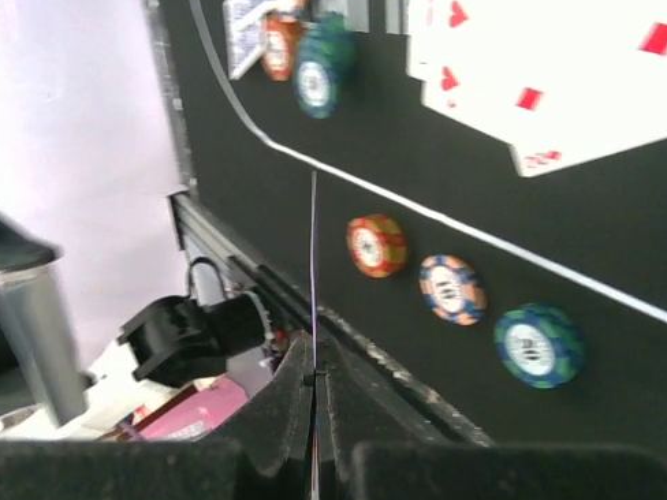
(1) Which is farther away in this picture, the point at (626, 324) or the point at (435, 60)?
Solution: Comparing how far the point at (626, 324) and the point at (435, 60) are from the camera, the farther is the point at (435, 60).
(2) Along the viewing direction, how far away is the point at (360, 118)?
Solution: The distance from the camera to the point at (360, 118) is 0.341 m.
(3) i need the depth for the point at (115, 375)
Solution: The point at (115, 375) sits 0.520 m from the camera.
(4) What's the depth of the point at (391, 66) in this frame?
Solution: The camera depth at the point at (391, 66) is 0.300 m.
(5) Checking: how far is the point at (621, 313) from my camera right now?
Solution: The point at (621, 313) lies at roughly 0.223 m from the camera.
